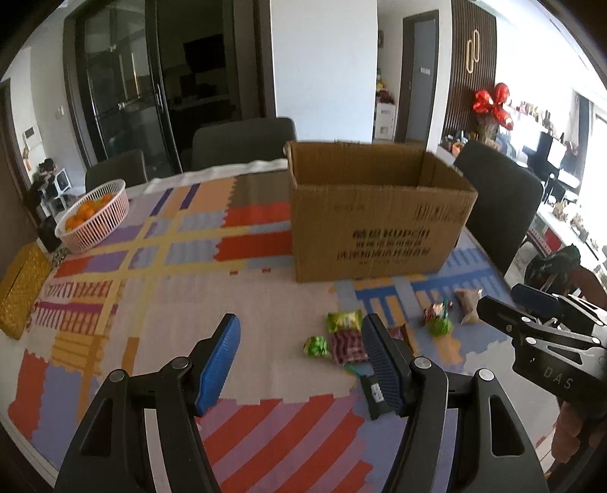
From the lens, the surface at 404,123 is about 2.84 meters away.
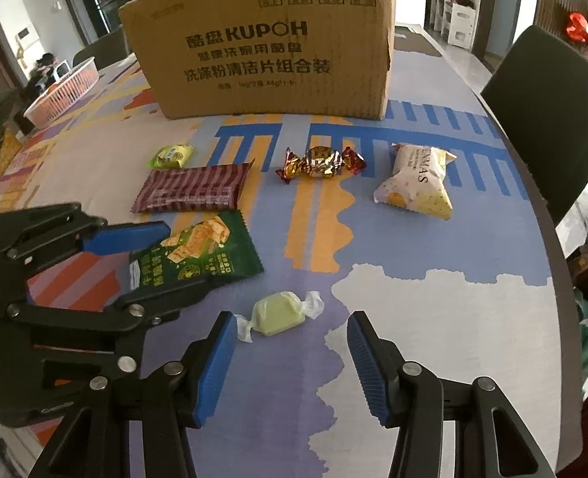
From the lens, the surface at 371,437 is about 0.10 meters away.
